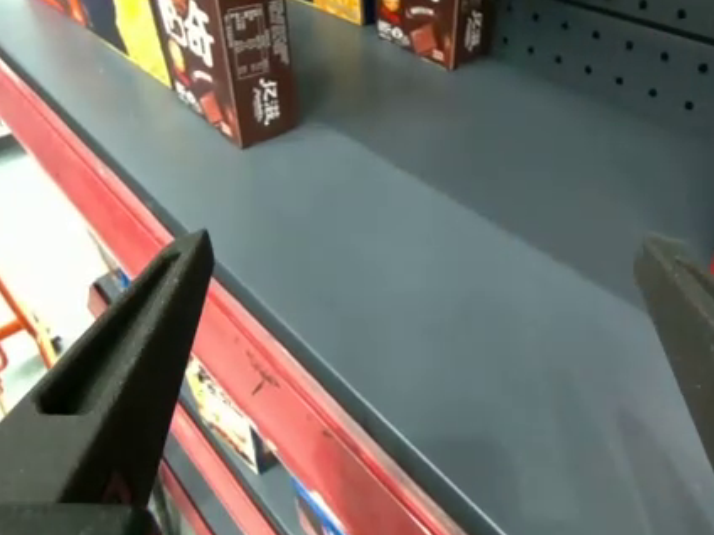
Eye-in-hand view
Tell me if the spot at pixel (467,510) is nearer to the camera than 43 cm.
yes

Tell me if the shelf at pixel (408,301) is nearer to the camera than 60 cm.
yes

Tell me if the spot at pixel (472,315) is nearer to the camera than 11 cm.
no

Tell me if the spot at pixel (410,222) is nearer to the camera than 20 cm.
no

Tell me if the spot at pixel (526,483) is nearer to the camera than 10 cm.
no

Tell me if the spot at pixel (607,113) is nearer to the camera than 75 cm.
yes

